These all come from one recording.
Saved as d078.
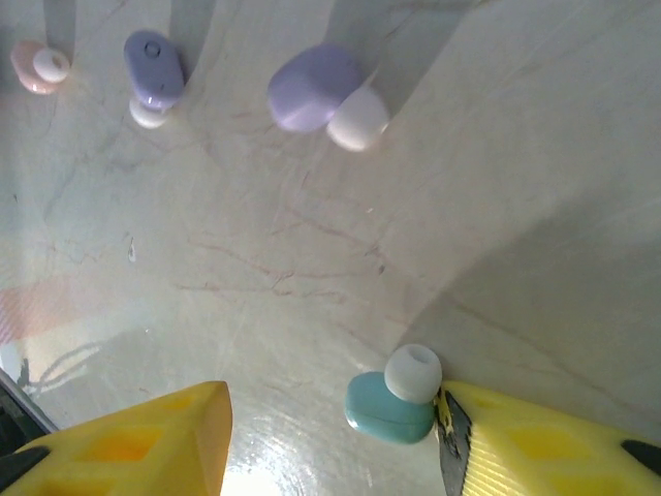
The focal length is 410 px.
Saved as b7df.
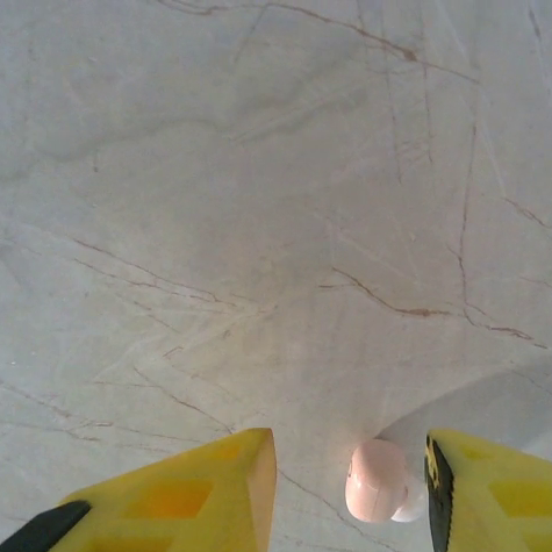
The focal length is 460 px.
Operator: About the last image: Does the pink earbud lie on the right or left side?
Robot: Right.
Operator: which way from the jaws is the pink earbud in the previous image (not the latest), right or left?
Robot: Left.
